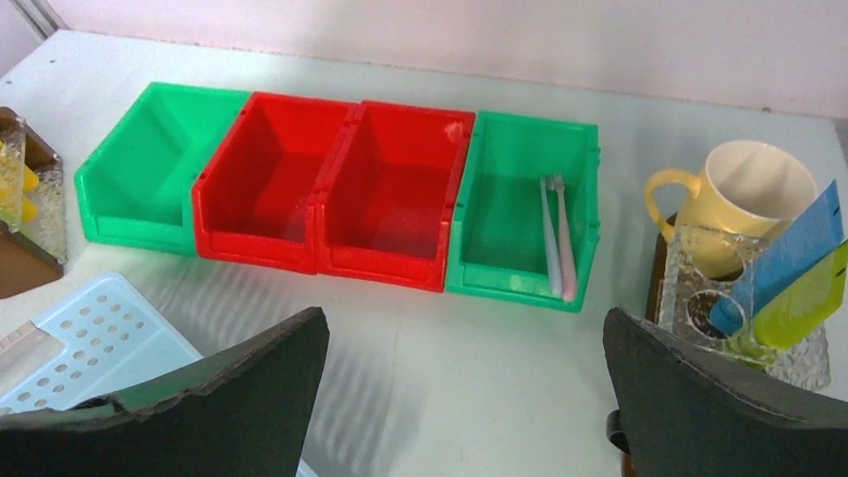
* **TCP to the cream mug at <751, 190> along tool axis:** 8 inches
